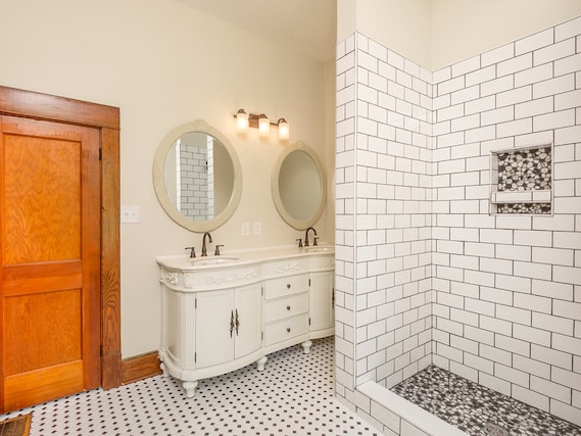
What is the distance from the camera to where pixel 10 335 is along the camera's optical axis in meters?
1.80

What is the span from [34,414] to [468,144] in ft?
10.5

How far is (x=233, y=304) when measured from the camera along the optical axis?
2.09m

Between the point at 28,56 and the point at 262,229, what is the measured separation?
6.68ft

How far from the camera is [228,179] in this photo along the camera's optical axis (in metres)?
2.64

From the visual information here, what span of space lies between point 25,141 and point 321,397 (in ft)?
8.17

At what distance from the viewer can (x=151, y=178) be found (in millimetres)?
2246

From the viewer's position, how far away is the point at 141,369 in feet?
7.08

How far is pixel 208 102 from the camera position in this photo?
2518 millimetres

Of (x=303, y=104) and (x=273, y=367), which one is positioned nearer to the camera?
(x=273, y=367)

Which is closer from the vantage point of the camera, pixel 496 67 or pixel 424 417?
pixel 424 417

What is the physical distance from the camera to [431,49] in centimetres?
216

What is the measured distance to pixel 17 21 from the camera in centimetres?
179

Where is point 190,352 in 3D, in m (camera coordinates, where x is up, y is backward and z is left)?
(-0.89, -1.95, 0.66)

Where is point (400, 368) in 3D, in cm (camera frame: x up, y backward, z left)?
(-100, -196, -73)

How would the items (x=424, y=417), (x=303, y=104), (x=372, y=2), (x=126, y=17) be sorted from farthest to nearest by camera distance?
1. (x=303, y=104)
2. (x=126, y=17)
3. (x=372, y=2)
4. (x=424, y=417)

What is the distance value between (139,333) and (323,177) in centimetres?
228

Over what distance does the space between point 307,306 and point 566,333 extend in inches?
65.1

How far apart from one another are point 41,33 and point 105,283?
1.66 metres

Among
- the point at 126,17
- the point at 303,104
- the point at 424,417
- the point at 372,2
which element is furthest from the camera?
the point at 303,104

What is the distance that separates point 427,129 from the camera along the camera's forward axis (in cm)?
211

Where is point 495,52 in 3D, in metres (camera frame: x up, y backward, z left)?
(1.02, -1.82, -1.26)

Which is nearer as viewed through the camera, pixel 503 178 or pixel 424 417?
pixel 424 417
